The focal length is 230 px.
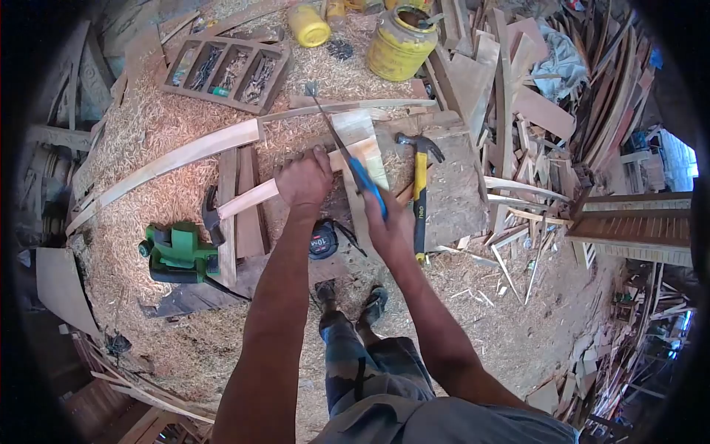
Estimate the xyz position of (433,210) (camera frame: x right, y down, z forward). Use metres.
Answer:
(0.188, -0.045, 0.572)

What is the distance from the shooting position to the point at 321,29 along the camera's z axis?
1.343ft

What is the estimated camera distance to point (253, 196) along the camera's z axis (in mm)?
435

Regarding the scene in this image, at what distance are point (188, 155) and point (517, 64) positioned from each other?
4.072 ft

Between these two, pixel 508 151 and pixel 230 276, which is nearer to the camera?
pixel 230 276

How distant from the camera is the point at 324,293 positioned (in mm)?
1219

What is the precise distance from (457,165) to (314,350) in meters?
1.25

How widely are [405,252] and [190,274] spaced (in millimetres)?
438

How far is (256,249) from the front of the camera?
47.3cm

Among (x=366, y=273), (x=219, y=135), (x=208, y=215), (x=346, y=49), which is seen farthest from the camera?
(x=366, y=273)

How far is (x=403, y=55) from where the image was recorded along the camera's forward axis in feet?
1.34

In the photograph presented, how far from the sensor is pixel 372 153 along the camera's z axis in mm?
474

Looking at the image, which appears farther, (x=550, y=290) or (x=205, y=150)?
(x=550, y=290)

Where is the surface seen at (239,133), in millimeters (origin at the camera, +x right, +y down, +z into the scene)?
(-242, -185, 374)

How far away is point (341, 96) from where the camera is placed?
0.53 meters

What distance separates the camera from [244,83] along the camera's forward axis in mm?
413

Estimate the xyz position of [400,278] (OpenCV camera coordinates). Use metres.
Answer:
(0.065, 0.085, 0.371)

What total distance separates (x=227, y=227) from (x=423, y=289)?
0.43 m

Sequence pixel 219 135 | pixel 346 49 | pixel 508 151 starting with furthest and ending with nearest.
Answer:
pixel 508 151 > pixel 346 49 > pixel 219 135

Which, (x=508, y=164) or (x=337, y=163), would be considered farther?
(x=508, y=164)

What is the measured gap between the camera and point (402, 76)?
504mm

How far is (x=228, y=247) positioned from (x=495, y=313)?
65.01 inches

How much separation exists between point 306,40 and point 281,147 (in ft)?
1.00
